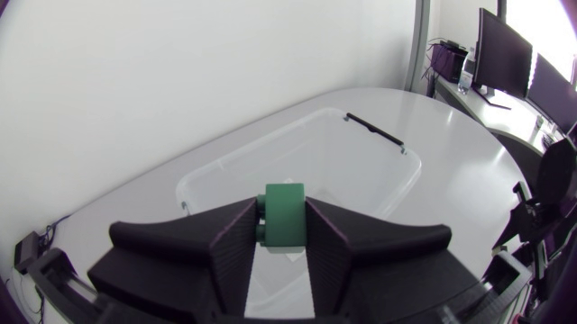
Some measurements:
> Say the depth of point (380, 171). Report lengths in m. Number only.
0.299
> From point (380, 171), how far is point (196, 265), in m? Number only.
0.317
> I want to know how far point (144, 106) is from the camera. Report lengths in m. Number only.
0.429
> Point (196, 265) or point (285, 70), farther from camera?
point (285, 70)
> Kindly provide the distance between point (144, 106) and point (129, 254). Report lengths in m. Number only.
0.513
> What is the Euclidean distance between point (285, 70) and point (262, 62), in m? Number only.
0.094
> Looking at this photo, what's the depth of point (129, 254), in m? Number only.
0.037
